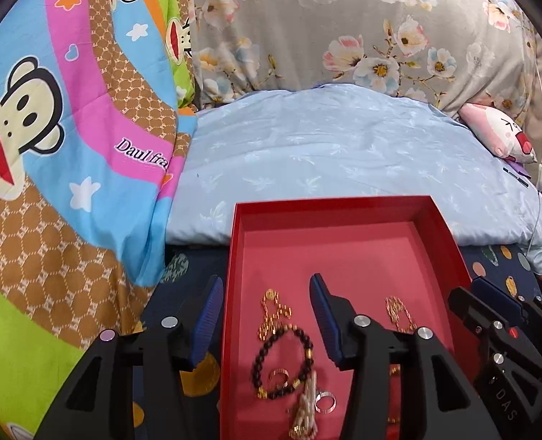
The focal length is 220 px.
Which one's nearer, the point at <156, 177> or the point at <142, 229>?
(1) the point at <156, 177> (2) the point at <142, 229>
(2)
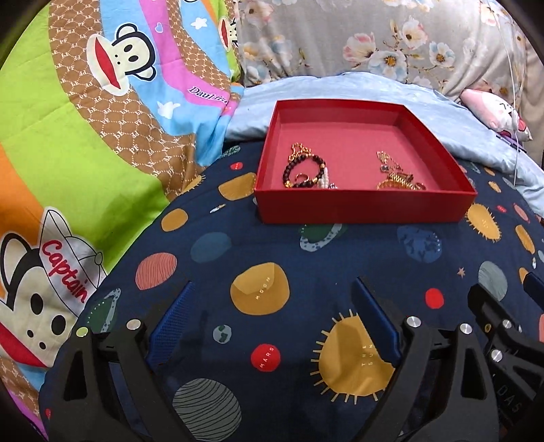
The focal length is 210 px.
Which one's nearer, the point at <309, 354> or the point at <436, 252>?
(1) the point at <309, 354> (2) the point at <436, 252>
(1)
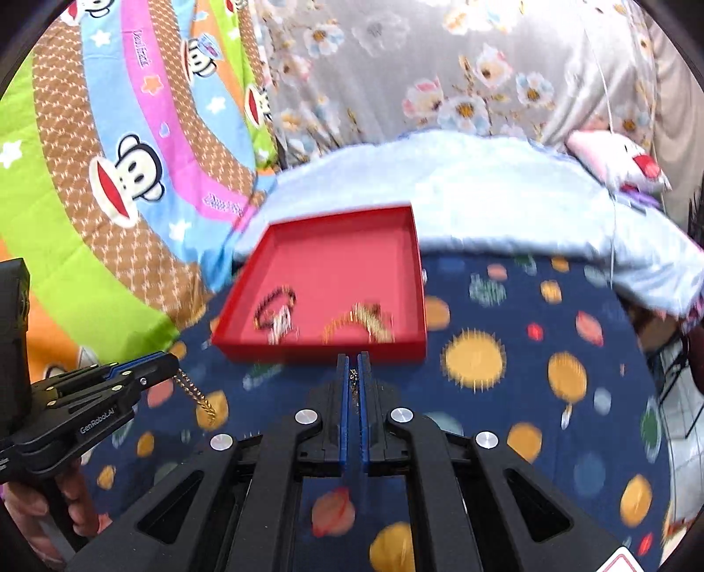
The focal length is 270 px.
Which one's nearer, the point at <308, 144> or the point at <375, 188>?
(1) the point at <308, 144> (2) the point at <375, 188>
(2)
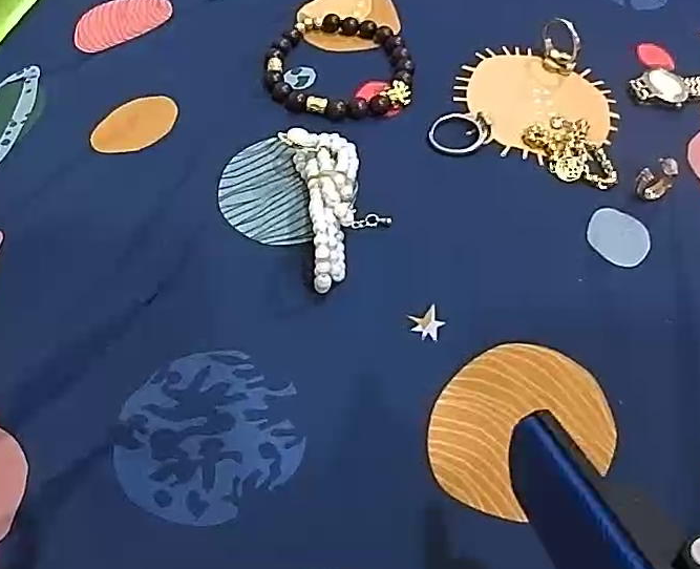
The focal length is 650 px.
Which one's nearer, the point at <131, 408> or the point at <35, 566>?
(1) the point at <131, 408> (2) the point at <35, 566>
(2)
